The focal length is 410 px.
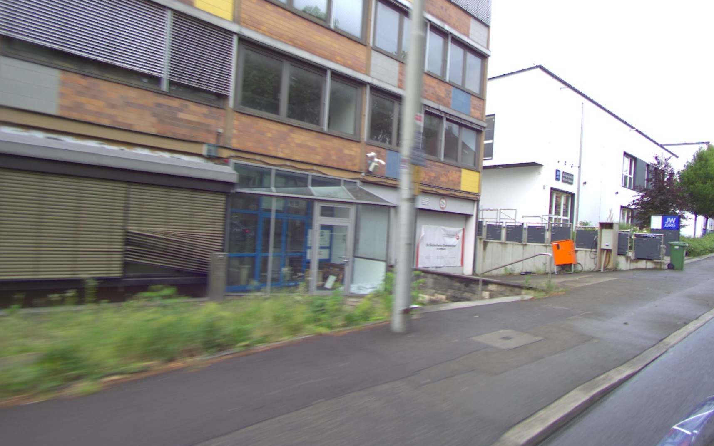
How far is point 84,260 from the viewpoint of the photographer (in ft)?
29.0

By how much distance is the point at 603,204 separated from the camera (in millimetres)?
29261

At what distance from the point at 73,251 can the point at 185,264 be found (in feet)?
7.61

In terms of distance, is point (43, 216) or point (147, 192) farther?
point (147, 192)

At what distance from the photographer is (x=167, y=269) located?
32.8ft

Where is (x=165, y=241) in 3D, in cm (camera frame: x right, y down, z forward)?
(-459, 42, 985)

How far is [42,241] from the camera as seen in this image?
8.37m

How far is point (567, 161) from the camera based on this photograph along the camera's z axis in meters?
25.3

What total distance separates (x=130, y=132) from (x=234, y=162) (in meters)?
2.76

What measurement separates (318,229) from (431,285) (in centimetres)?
490

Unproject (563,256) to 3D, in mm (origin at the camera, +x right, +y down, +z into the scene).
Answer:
(8024, 1270, 16120)

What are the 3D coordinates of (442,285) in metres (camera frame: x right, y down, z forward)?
(2.34, 1.66, 11.38)

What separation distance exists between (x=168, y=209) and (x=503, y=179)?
20.8m

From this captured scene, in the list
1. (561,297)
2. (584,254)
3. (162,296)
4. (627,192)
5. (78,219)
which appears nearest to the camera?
(561,297)

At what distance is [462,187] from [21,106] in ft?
50.4

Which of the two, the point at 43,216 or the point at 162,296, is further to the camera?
the point at 162,296

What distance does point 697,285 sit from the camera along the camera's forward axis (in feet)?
33.7

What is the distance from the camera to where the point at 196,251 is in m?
10.3

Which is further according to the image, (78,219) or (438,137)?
(438,137)

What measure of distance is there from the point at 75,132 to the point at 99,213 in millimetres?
1862

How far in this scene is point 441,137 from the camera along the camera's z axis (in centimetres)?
1746

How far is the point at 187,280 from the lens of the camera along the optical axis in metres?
10.3

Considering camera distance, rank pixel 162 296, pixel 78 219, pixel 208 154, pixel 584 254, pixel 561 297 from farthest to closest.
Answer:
pixel 584 254
pixel 208 154
pixel 162 296
pixel 78 219
pixel 561 297
